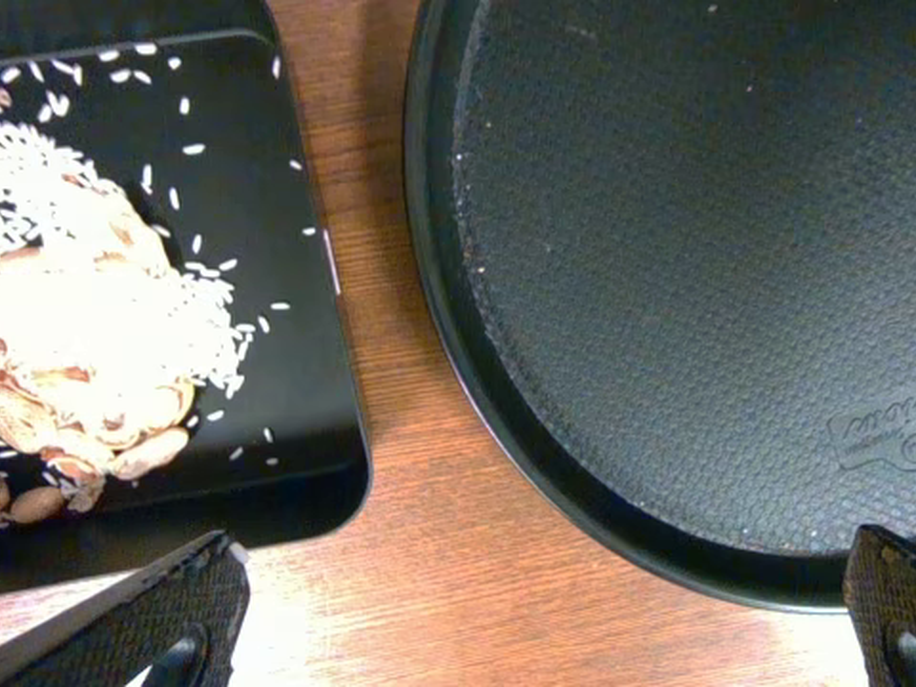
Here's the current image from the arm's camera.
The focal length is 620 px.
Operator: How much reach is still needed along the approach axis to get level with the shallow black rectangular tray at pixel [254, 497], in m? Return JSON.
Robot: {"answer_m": 0.120}
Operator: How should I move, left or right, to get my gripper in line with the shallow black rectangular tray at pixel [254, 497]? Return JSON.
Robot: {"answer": "left"}
